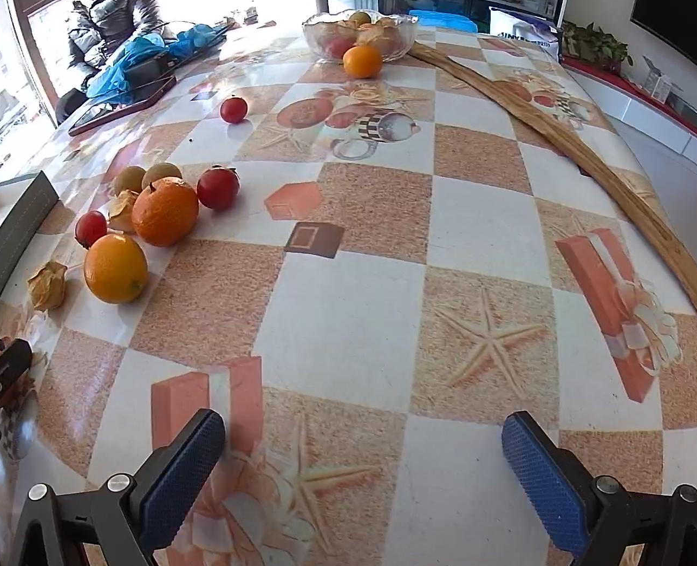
Question: From the camera's point of view, is pixel x=165, y=232 more than 0.4 m away?
A) Yes B) No
Answer: B

Question: What depth would a depth sensor at the camera report for pixel x=326, y=443?
A) 0.106 m B) 0.010 m C) 0.048 m D) 0.022 m
Answer: A

Question: Need depth of pixel x=233, y=417 from the camera.
A) 0.058 m B) 0.418 m C) 0.112 m D) 0.217 m
Answer: C

Question: how far is pixel x=501, y=435 from pixel x=165, y=232 in real life
A) 0.090 m B) 0.174 m
Answer: B

Question: Work out how far pixel x=501, y=435 is from the camera's viewpoint.
A) 0.209 m B) 0.103 m C) 0.050 m
Answer: B

